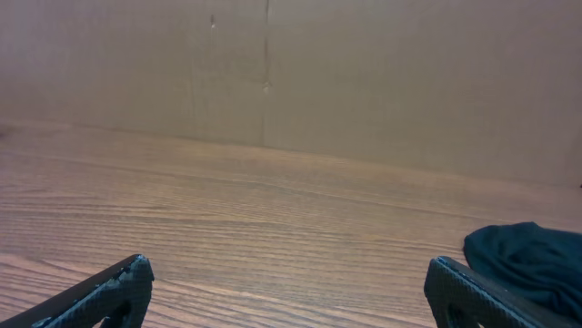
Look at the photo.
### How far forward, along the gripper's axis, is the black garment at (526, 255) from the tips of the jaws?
Moving straight along its axis, the tool tip reaches the level of the black garment at (526, 255) after 21.2 centimetres.

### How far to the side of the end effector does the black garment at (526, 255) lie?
Lining my fingers up with the black garment at (526, 255) takes a sideways move of 29.4 centimetres to the right.

